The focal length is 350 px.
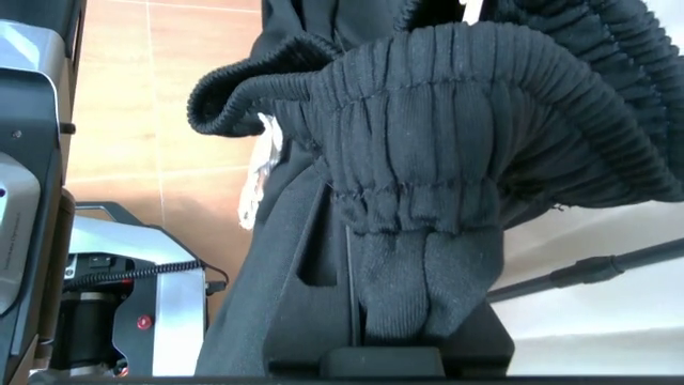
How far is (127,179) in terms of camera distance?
1049 millimetres

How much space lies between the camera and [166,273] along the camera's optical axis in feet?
2.541

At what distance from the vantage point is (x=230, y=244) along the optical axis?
3.516 feet

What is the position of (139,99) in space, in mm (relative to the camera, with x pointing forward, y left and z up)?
(1162, 684, 326)

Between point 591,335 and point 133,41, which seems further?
point 133,41

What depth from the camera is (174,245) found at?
80.5 centimetres

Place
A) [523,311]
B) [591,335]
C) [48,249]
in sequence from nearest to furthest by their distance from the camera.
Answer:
[48,249]
[591,335]
[523,311]

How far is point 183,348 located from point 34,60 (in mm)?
634

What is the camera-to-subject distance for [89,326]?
71.3 cm

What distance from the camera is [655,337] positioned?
0.608m

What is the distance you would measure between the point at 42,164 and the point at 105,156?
92.4 cm

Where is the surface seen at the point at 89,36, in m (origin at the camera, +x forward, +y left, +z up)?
(1.190, 0.881, 0.557)

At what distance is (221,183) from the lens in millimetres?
1140

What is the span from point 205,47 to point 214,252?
823mm

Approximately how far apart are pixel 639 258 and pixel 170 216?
3.555 ft

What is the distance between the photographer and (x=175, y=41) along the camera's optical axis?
4.286 feet

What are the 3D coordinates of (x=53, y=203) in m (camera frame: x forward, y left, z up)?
(0.276, 0.232, -0.006)

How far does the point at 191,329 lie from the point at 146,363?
0.100m

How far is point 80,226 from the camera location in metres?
0.759

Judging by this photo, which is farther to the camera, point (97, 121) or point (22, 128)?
point (97, 121)

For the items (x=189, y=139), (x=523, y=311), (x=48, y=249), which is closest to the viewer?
(x=48, y=249)

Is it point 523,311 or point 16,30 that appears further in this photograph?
point 523,311

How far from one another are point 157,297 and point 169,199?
400 mm
